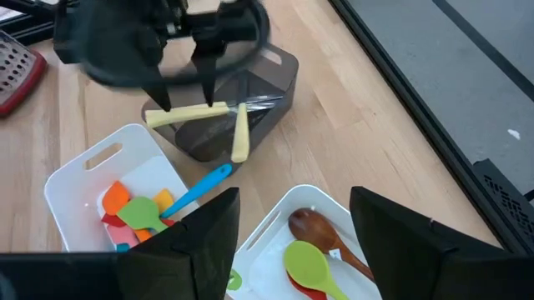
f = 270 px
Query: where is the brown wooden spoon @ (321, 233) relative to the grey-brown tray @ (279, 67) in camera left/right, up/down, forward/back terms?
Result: right 0.045 m, down 0.223 m, back 0.087 m
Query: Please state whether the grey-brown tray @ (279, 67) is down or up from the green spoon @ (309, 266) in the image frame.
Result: up
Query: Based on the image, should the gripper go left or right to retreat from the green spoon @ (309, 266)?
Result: left
